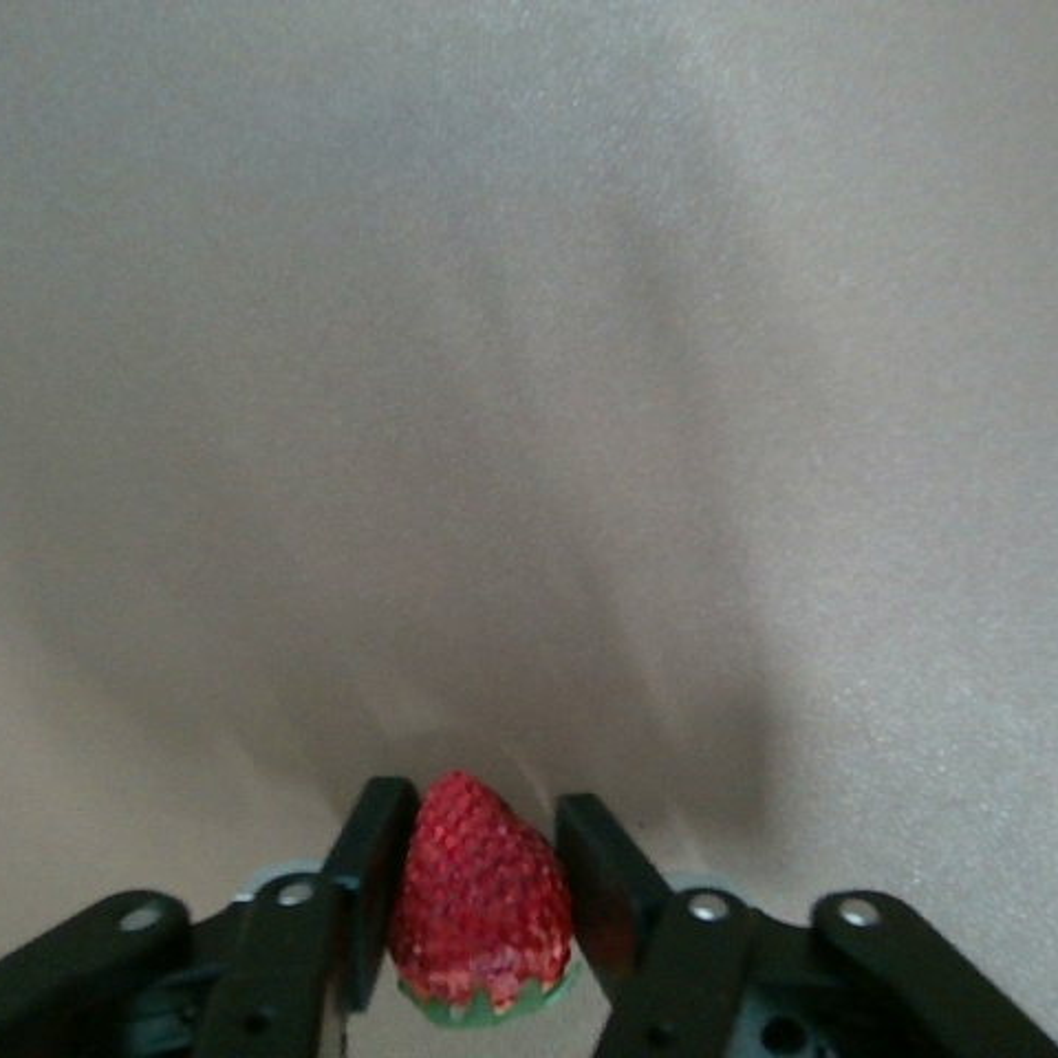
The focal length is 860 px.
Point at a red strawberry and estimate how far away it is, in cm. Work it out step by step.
Location: (477, 900)
Edge pixels: (397, 898), (571, 898)
Apparent size = 571 - 397 = 174 px
Actual size ~ 2.8 cm
Depth = focal length * actual size / apparent size = 860 * 2.8 / 174 = 13.8 cm
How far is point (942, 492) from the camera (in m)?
0.134
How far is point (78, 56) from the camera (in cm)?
14.8
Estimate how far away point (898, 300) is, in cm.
13.2
